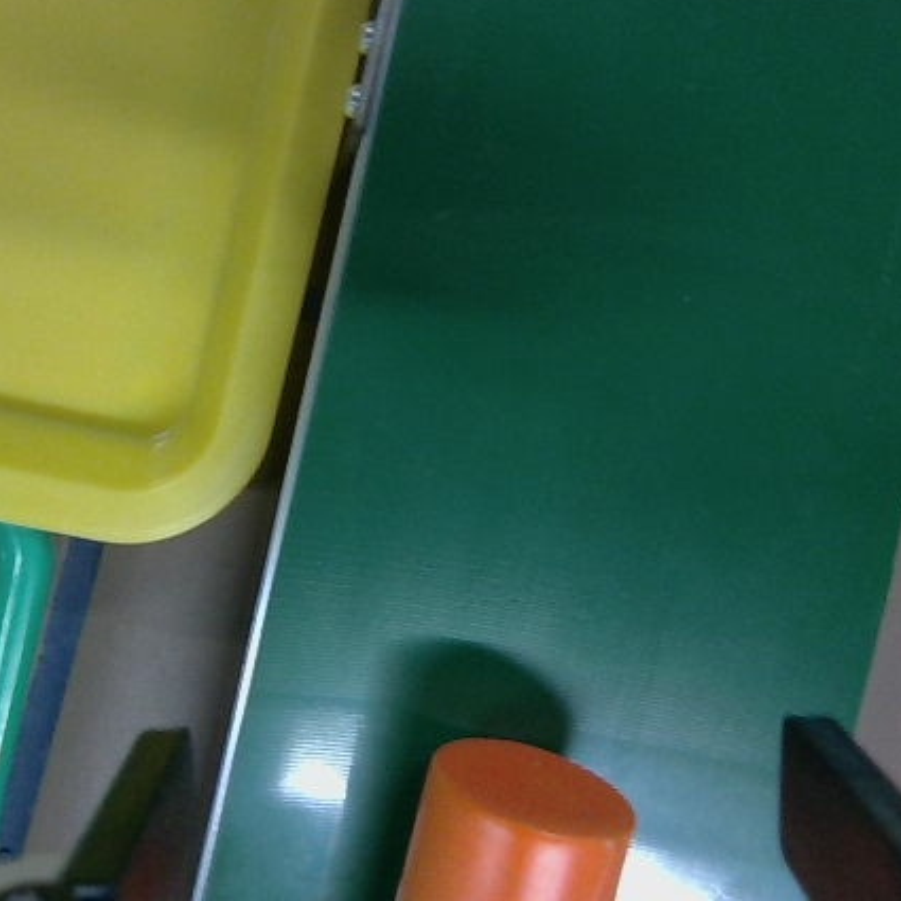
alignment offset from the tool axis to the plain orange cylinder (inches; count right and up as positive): 0.4, -1.3
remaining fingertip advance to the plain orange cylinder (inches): 1.5
